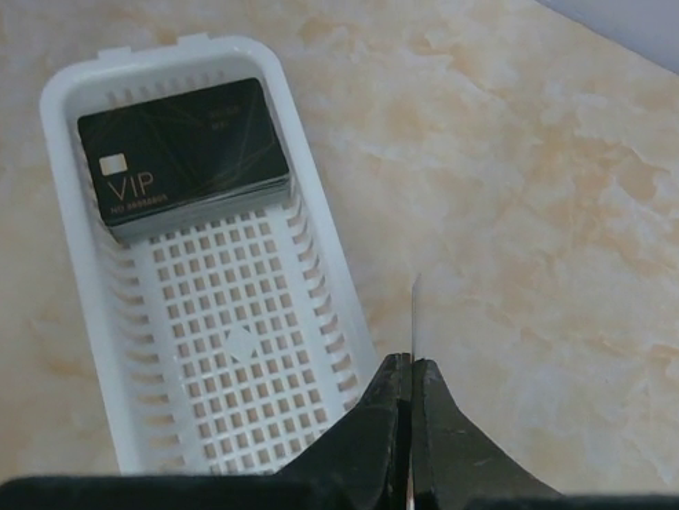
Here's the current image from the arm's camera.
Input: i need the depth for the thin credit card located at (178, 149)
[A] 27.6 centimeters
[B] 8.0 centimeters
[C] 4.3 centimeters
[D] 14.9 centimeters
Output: A
